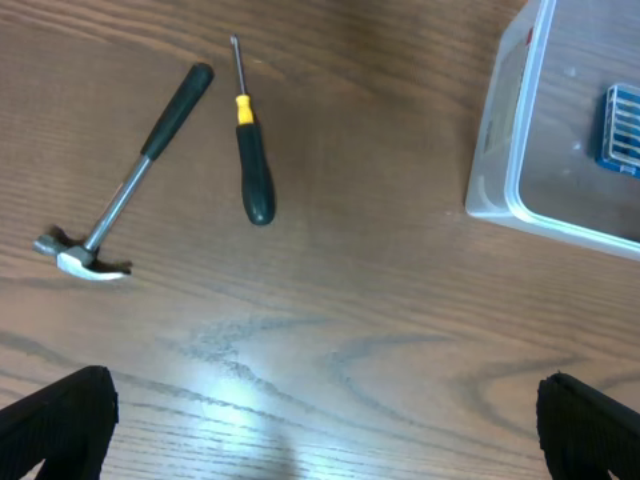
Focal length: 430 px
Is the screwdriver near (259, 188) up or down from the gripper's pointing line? Go down.
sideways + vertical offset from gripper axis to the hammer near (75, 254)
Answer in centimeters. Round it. Move the gripper 18 cm left and 7 cm down.
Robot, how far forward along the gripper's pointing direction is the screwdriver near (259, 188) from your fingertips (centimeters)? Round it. Roughly 24 cm.
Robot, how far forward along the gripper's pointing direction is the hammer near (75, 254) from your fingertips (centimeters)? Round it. Roughly 21 cm.
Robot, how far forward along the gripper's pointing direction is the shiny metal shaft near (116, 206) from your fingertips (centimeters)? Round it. Roughly 23 cm.
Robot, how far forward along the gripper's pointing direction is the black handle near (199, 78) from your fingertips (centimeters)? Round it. Roughly 28 cm.
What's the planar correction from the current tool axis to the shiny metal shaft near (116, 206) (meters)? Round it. Move 0.16 m left and 0.05 m down.
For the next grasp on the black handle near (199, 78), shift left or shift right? I'd say left.
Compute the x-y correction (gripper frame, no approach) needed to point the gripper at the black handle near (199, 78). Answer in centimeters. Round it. Shift 10 cm left and 4 cm up.
